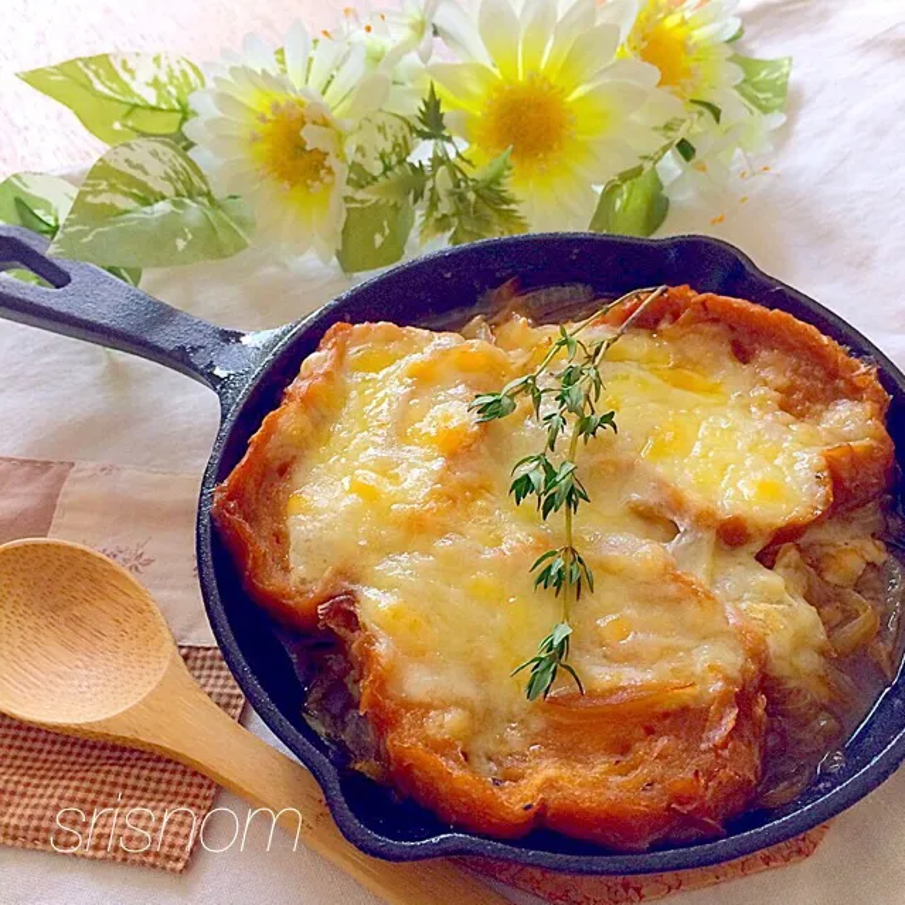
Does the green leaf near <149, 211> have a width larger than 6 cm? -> no
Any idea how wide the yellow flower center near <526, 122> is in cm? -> 2.8 cm
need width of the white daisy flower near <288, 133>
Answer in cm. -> 6.3 cm
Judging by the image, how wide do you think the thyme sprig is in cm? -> 2.4 cm
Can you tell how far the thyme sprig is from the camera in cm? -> 36.9 cm
